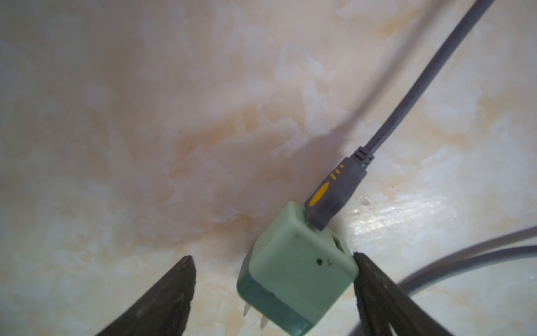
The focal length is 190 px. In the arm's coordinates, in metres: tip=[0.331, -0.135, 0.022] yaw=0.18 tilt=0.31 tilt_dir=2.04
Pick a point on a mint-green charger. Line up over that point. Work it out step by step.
Mint-green charger: pixel (299, 267)
Spot straight below the gripper: (270, 267)
Gap right in the image ≈ 0.014 m
Gap up in the image ≈ 0.013 m
Image right, in the arm's axes = (cos(yaw), sin(yaw)) = (cos(0.18), sin(0.18)) = (0.984, 0.179)
Image up, in the arm's axes = (-sin(yaw), cos(yaw)) = (-0.179, 0.984)
Move = gap right · image right + gap up · image up = 0.014 · (0.984, 0.179) + 0.013 · (-0.179, 0.984) = (0.011, 0.015) m
Goal = tip + move = (0.331, -0.135) + (0.011, 0.015) = (0.342, -0.120) m
Distance to move = √(0.011² + 0.015²) = 0.019 m
Lined up before moving (within 0.02 m)? 0.019 < 0.02, so yes
